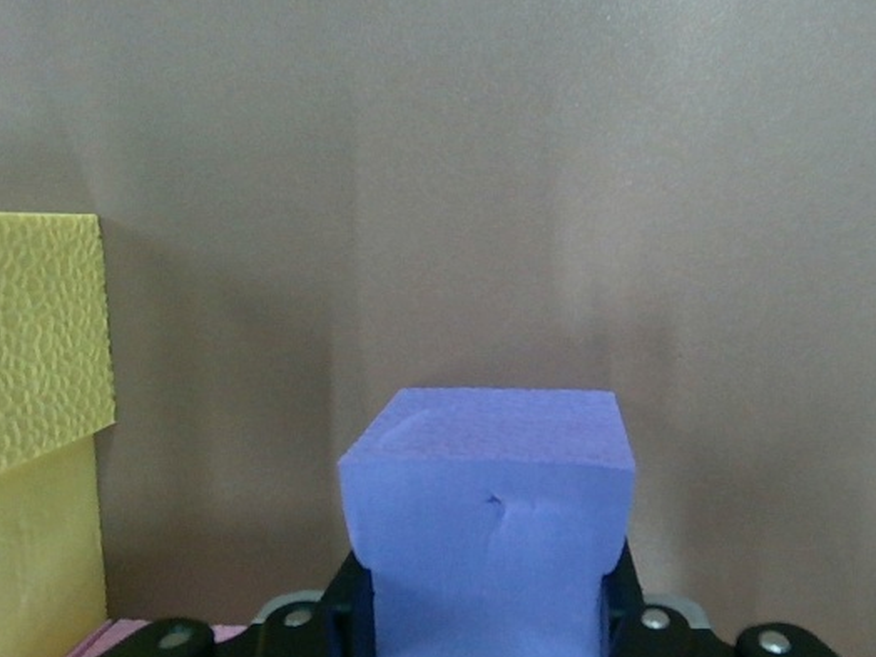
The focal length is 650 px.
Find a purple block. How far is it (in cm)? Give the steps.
Position in the image: (488, 497)
Edge pixels: (358, 555), (615, 560)
Size in pixels = sqrt((615 - 358)**2 + (560 - 555)**2) = 257 px
Actual size ~ 5.2 cm
Depth = focal length * actual size / size in pixels = 650 * 5.2 / 257 = 13.2 cm
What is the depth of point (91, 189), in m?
0.178
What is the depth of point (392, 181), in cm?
17.6
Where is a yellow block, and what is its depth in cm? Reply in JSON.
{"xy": [47, 535], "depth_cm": 17.5}
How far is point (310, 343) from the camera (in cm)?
18.4
